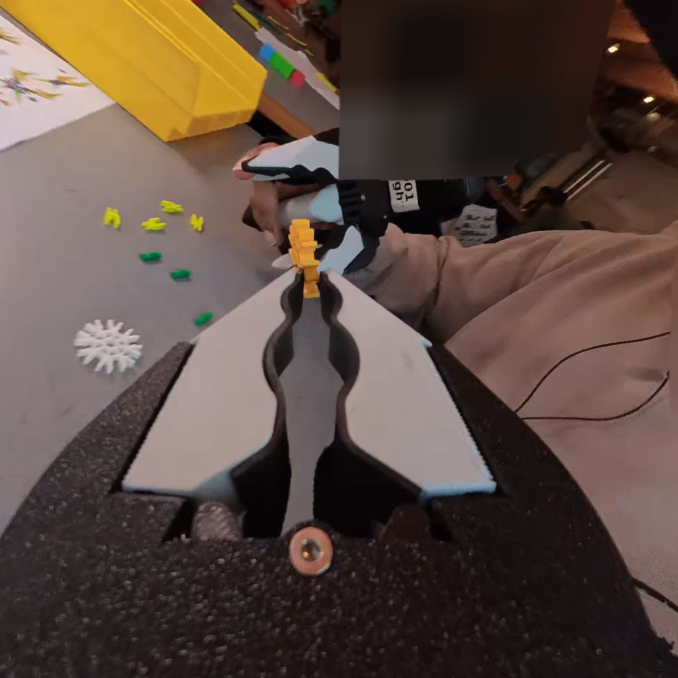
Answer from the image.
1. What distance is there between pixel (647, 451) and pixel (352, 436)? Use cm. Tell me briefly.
approx 29.0 centimetres
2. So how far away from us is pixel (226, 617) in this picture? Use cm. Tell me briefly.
4.8 centimetres from the camera.
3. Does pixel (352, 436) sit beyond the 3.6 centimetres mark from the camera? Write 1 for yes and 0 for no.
1
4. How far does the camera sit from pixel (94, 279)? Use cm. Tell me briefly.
I'd estimate 25.9 centimetres.
